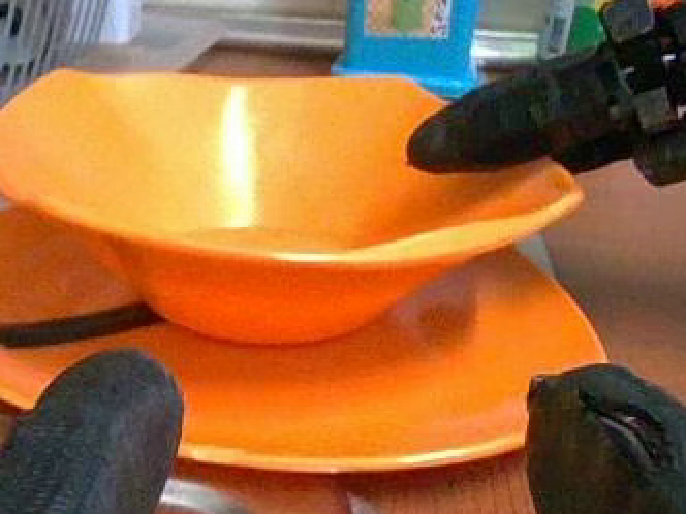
* **the black utensil at (x=69, y=329) ↔ pixel (x=224, y=221) distance (centimetres):** 9.9
* **distance from camera to the black utensil at (x=69, y=329) (centimetres):** 26.2
* **pixel (x=73, y=442) z distance from camera (centimetres):** 7.4
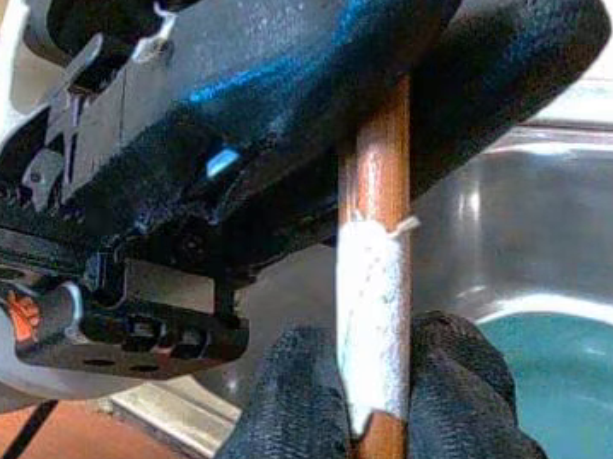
* **pixel (x=350, y=94) ↔ pixel (x=9, y=229) distance (centimetres):** 6.3
* **distance from camera to pixel (x=9, y=229) (centimetres):** 11.2
* **pixel (x=216, y=0) z distance from camera (centimetres):** 9.3
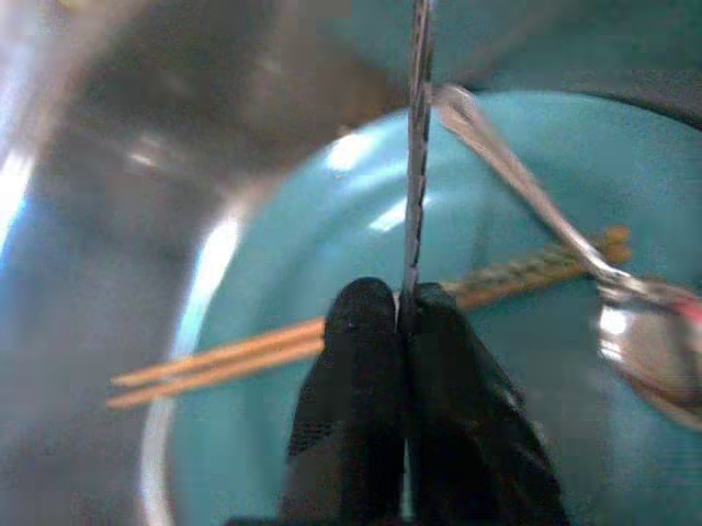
* **the teal plate at (x=328, y=218) ↔ pixel (x=234, y=327) distance (centimetres):** 6.7
* **distance from camera to the teal plate at (x=328, y=218) (centimetres):** 21.0
* **pixel (x=434, y=377) z distance from camera (centimetres):** 6.8
